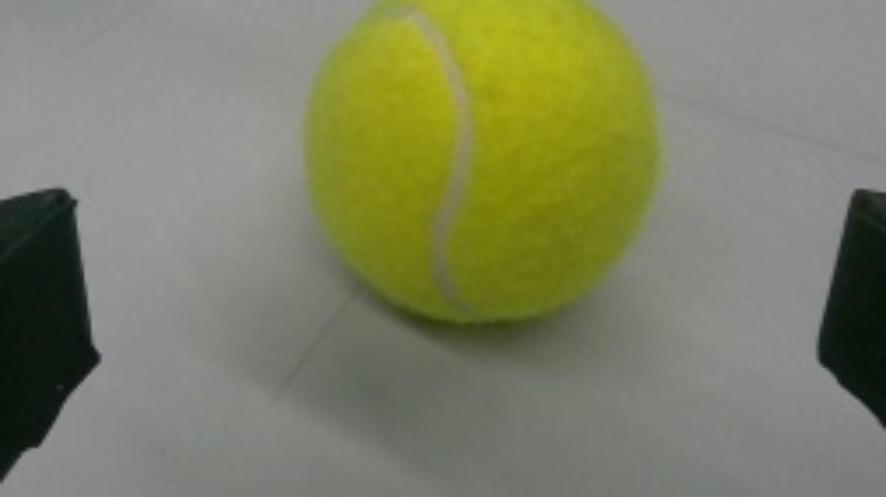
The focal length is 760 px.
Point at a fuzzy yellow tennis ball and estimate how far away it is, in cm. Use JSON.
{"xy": [481, 138], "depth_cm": 11.6}
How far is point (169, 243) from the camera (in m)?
0.17
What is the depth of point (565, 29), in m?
0.12
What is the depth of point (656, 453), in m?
0.14
